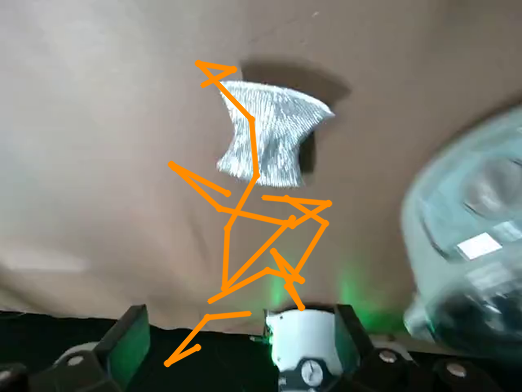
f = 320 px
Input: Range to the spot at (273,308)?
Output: 25.6 inches
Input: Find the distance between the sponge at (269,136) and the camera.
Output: 10.8 inches
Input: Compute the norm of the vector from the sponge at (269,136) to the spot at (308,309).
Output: 17.7 inches
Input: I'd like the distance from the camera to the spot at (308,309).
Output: 24.4 inches
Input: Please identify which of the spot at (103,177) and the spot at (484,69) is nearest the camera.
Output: the spot at (484,69)
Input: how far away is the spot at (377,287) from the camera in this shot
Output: 20.7 inches
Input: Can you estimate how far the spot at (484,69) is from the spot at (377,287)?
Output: 15.2 inches
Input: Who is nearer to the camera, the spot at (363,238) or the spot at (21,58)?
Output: the spot at (21,58)
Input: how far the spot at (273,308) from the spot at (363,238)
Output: 12.2 inches
